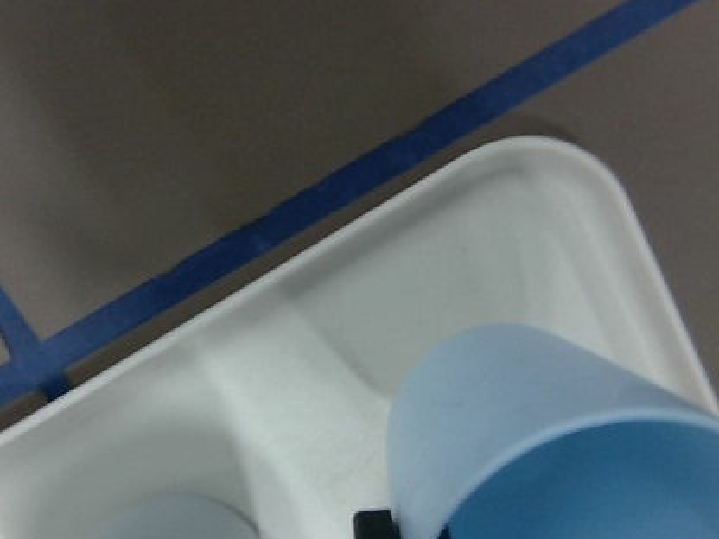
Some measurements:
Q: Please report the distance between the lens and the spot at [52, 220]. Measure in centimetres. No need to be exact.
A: 22 cm
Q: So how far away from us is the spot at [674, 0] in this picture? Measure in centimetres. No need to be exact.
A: 23 cm
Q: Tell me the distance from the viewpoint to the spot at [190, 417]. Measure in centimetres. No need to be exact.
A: 23 cm
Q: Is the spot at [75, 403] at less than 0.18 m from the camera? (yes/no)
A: no
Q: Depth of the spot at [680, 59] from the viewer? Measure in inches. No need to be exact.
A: 9 in
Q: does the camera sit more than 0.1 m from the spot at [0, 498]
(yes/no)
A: yes
